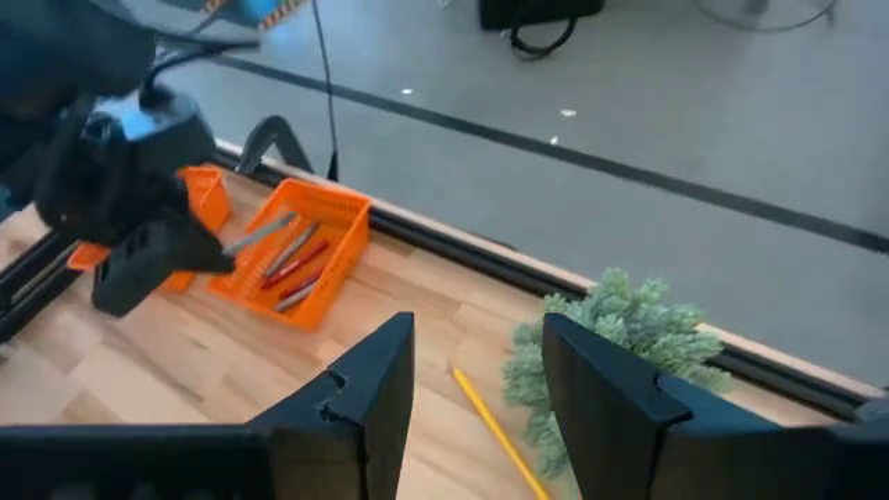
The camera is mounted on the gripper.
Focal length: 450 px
Query: How far off is the small green plant seen at [643, 322] from the hand's fingertips?
Result: Approximately 21.1 centimeters.
